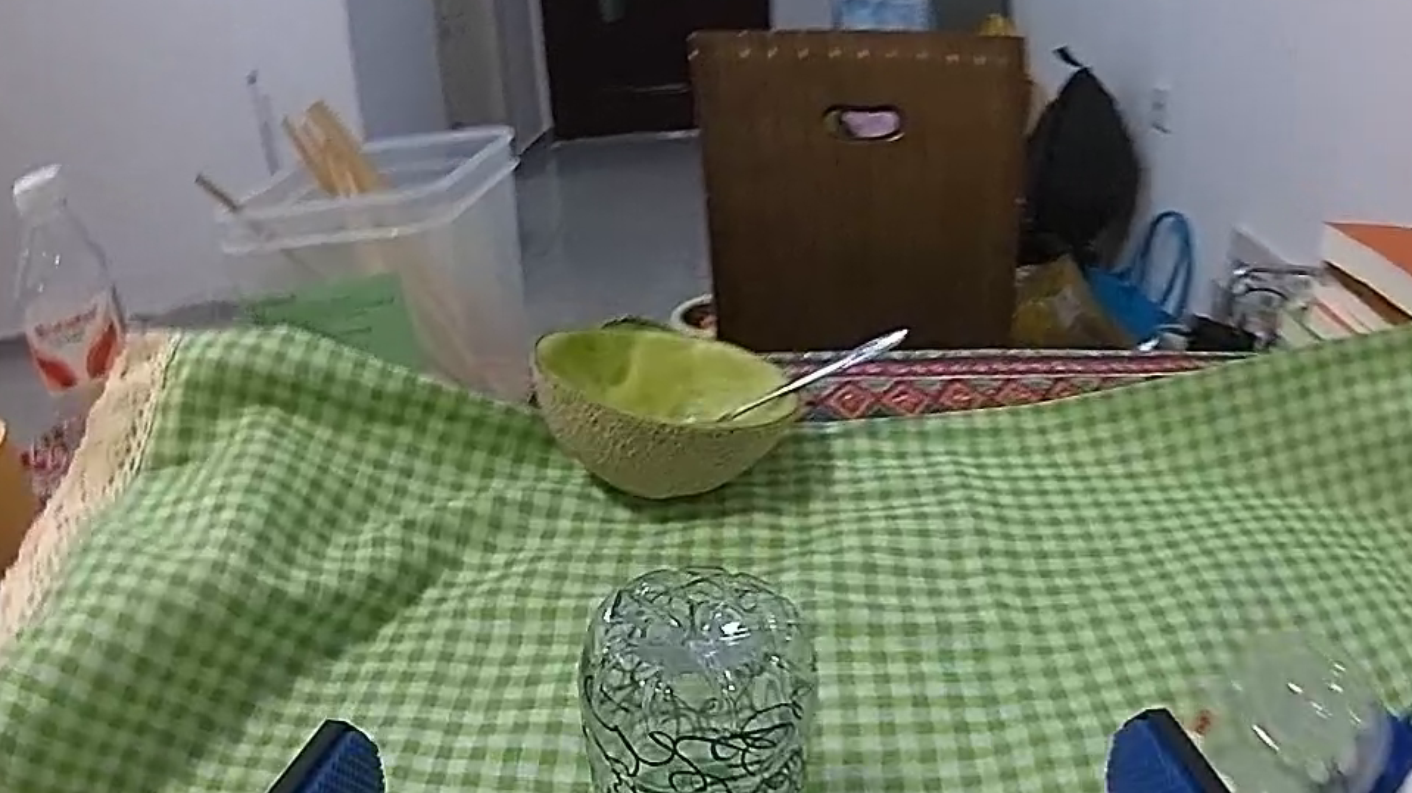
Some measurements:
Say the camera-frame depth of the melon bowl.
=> approx. 41.8 centimeters
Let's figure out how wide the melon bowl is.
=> approx. 12.5 centimeters
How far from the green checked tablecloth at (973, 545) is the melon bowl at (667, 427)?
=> approx. 15.6 centimeters
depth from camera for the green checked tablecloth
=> approx. 42.6 centimeters
